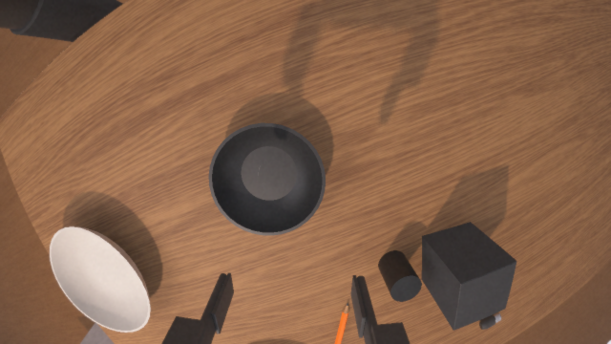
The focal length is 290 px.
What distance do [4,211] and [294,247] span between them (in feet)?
7.072

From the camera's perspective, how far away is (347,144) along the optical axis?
0.270 meters

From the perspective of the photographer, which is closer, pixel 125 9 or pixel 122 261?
pixel 125 9

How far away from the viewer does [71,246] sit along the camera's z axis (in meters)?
0.273

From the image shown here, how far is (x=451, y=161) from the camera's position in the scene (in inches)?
10.96

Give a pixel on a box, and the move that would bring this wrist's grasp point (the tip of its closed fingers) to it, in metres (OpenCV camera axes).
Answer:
(466,273), offset (0.155, 0.021, 0.049)

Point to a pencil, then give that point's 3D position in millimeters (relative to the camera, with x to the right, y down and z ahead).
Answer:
(342, 325), at (46, 193, 322)

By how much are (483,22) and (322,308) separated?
1.246 ft

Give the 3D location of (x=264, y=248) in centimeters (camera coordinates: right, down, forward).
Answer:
(-4.3, 8.2, 29.6)

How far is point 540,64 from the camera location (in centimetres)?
25.0

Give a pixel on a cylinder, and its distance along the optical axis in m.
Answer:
[399,276], 0.259 m

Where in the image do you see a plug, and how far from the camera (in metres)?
(490,321), 0.334 metres

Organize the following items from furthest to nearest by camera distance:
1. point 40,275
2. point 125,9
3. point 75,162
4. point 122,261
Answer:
point 40,275
point 122,261
point 75,162
point 125,9

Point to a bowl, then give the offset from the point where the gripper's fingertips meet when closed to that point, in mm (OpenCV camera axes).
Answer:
(266, 179), offset (-28, -65, 101)

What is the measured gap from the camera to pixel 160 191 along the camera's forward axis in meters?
0.275

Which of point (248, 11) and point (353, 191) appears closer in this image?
point (248, 11)

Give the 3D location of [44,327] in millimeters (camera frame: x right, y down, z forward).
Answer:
(-2156, 1281, 1397)

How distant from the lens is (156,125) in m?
0.256

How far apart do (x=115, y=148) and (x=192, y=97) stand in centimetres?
10.8

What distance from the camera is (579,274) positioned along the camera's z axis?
1.159 ft

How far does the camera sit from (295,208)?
0.880ft

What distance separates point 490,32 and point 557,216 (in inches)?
11.40
